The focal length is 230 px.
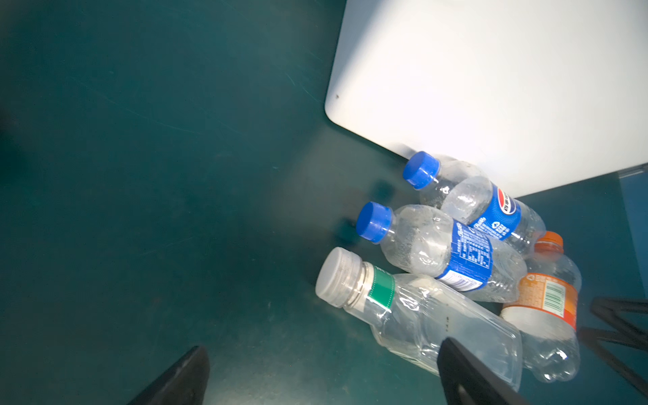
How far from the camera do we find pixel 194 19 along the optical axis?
0.632ft

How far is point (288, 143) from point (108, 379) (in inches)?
7.48

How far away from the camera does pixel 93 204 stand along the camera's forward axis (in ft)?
0.467

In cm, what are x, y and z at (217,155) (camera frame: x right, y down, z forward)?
(-7.9, -4.7, 17.8)

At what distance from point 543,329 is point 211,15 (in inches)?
15.95

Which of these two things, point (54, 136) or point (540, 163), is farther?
point (540, 163)

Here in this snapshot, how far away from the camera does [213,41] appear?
0.195 meters

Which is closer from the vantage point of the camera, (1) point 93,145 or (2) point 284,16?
(1) point 93,145

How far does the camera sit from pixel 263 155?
192 mm

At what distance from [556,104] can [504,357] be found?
17.4 centimetres

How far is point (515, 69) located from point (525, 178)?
0.132 meters

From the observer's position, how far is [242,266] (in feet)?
0.552

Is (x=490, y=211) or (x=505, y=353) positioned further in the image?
(x=490, y=211)

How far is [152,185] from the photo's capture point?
0.157 meters

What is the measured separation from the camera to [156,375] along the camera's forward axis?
13.7cm

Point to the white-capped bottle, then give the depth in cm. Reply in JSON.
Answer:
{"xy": [421, 316], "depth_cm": 16.2}

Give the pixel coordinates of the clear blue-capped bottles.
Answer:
(437,245)

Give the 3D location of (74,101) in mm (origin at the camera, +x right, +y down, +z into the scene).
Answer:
(-161, -74, 149)

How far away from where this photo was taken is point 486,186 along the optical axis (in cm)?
20.4
